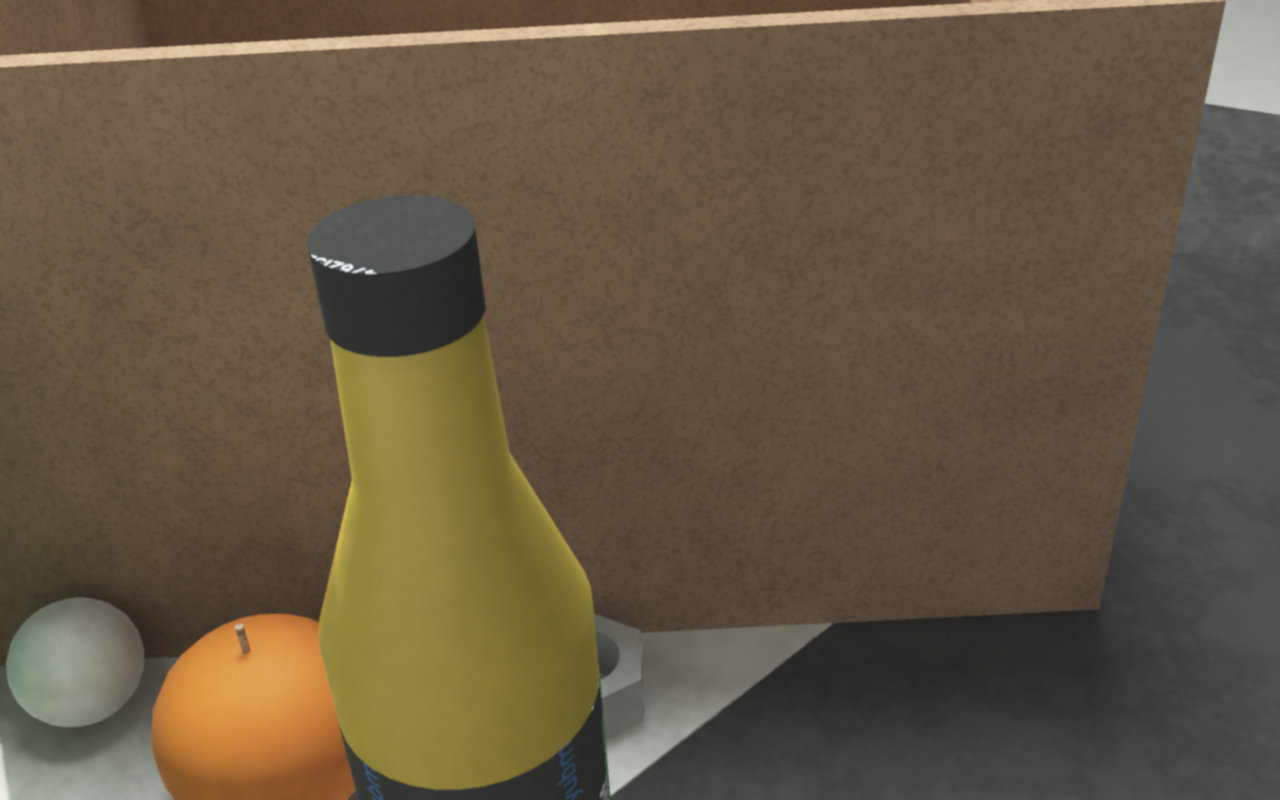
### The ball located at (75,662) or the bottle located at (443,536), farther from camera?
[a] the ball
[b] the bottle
a

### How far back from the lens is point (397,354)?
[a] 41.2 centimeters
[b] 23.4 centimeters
b

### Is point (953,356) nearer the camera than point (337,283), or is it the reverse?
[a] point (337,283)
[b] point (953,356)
a

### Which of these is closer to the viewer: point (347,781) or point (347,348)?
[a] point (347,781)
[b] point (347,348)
b

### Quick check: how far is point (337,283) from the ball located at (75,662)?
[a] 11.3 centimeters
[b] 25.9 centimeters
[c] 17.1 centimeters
b

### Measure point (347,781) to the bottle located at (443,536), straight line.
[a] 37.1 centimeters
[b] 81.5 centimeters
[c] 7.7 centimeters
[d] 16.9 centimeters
d

